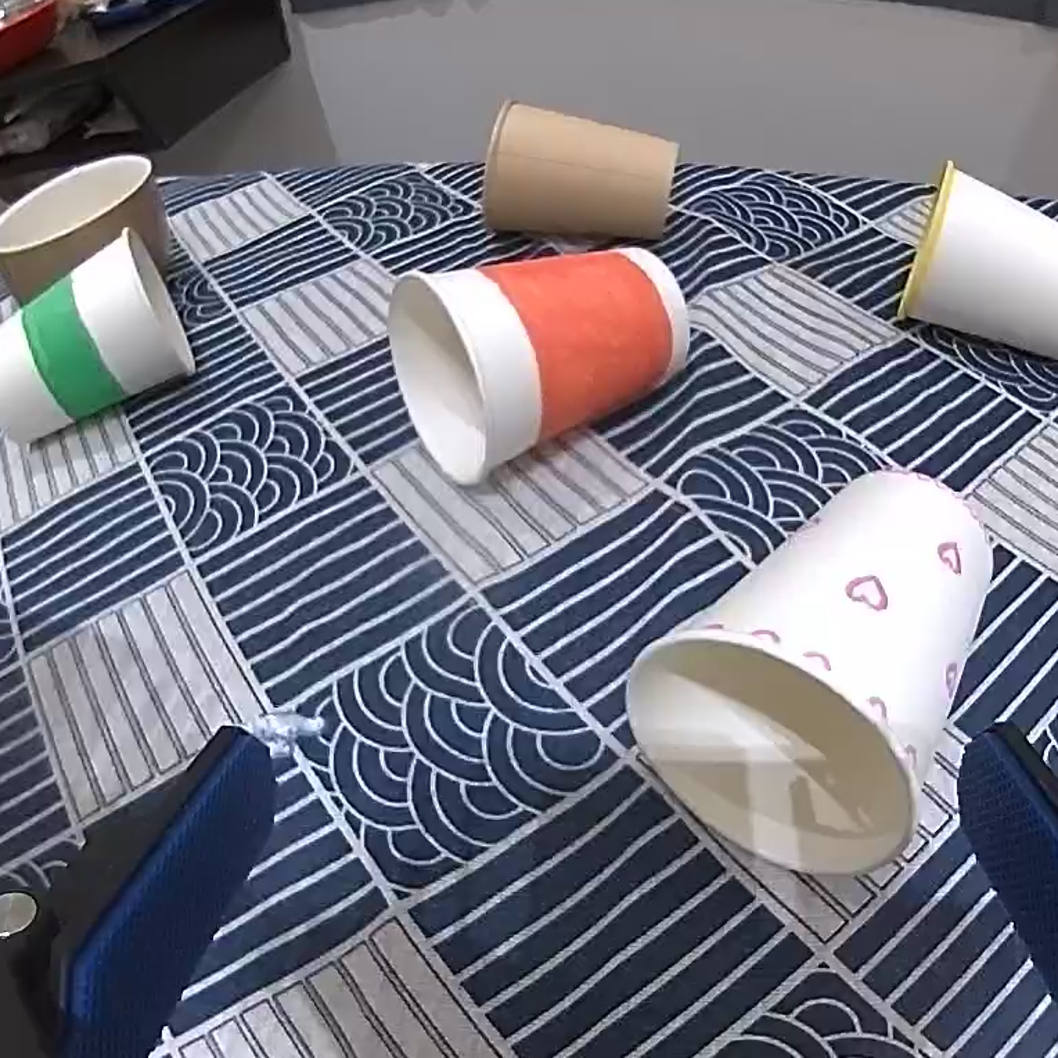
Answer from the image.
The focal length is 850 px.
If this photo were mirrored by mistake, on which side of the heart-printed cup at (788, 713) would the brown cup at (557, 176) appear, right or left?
right
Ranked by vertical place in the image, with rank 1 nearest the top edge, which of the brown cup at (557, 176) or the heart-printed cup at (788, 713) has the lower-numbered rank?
the brown cup
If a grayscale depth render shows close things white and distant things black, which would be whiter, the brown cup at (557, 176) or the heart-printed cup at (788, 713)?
the heart-printed cup
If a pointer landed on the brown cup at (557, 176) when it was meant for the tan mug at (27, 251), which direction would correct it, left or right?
left
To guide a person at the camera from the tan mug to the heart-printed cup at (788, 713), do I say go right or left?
right
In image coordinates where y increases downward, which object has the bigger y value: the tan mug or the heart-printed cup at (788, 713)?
the heart-printed cup
